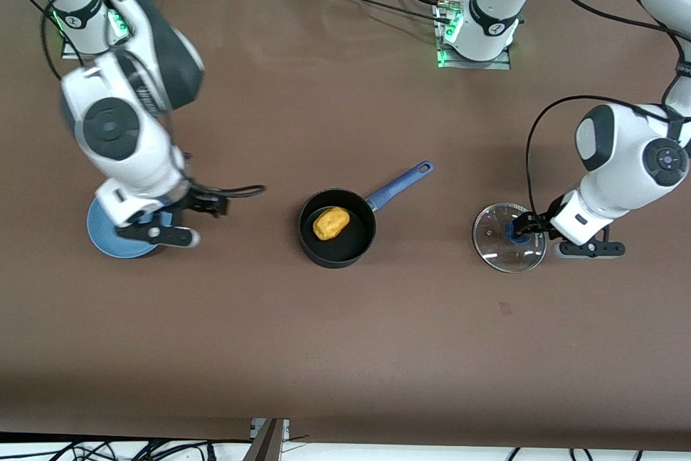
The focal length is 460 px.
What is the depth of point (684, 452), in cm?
95.3
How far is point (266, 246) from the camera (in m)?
1.087
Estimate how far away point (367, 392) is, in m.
0.984
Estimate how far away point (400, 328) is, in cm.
102.6
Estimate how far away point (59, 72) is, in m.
1.240
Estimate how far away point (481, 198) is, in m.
1.125
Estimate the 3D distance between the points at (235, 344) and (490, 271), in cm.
60.4
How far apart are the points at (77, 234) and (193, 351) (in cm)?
39.2
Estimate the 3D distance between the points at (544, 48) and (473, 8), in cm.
27.8
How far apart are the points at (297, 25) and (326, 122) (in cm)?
30.7
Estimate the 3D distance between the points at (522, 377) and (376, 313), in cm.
33.4
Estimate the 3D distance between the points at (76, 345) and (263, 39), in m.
0.896
